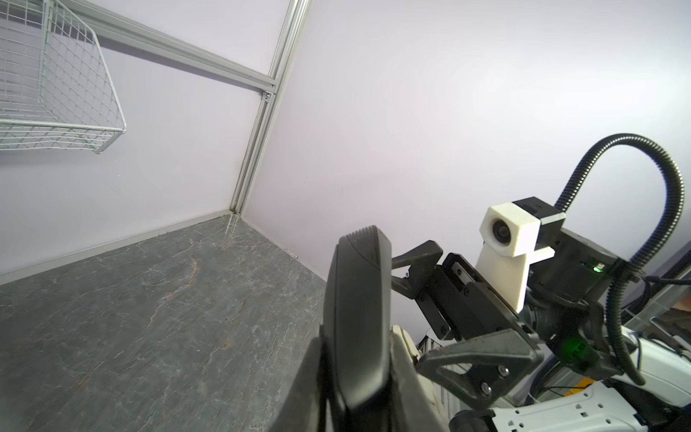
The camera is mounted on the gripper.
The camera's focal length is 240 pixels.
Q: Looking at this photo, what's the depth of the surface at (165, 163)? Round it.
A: 0.55 m
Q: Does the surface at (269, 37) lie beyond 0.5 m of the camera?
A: yes
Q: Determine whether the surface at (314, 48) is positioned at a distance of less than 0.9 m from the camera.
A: yes
